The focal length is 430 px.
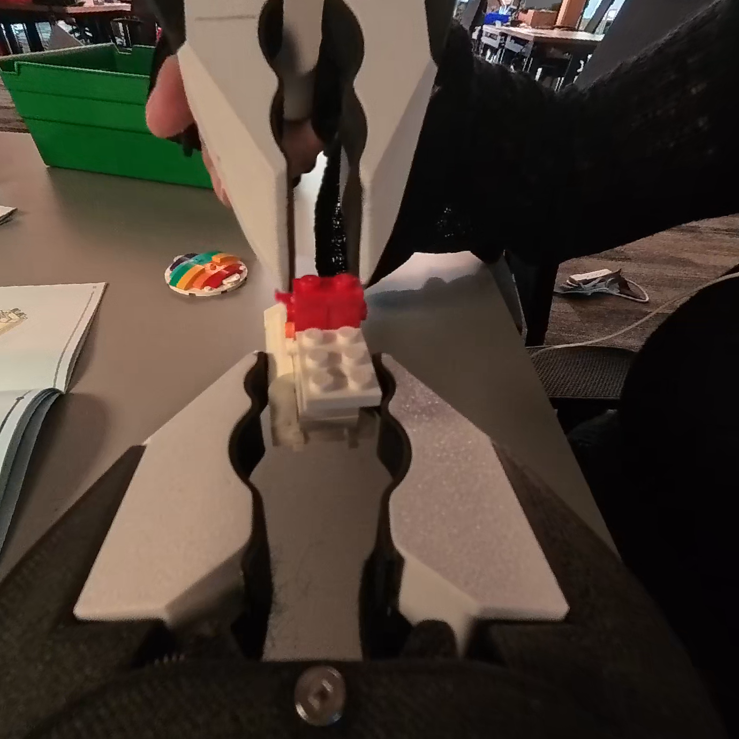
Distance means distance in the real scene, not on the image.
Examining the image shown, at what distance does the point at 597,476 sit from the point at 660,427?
0.185ft

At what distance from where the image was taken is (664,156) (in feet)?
0.928

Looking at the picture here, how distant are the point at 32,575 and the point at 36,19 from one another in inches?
186.64

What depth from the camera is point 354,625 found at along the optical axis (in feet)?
0.507

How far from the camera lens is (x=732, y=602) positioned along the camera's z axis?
0.188 meters

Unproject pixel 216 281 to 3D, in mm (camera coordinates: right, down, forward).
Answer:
(-118, -66, 324)

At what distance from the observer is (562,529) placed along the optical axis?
3.03 inches

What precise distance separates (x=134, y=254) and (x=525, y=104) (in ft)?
1.005

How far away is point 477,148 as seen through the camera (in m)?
0.275

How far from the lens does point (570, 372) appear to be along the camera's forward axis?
0.504m

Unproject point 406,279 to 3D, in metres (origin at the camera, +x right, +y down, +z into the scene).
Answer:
(0.028, -0.072, 0.368)

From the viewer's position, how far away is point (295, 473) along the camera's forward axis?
0.204 m

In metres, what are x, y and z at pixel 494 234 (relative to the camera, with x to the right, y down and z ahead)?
(0.085, -0.094, 0.323)

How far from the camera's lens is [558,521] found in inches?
3.10

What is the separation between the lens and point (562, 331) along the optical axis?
74.27 inches

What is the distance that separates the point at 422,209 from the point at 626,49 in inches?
34.52

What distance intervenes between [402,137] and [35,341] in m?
0.259

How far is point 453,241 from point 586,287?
2.038m
